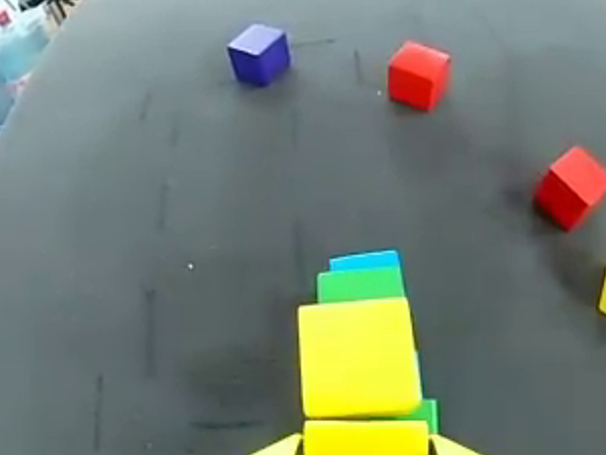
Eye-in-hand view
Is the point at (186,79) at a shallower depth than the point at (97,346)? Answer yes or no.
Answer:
no
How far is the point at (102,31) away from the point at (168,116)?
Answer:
21.1 cm
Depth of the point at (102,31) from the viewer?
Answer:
39.9 cm
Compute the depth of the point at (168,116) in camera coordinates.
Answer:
29.9 cm
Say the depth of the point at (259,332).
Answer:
20.8 cm
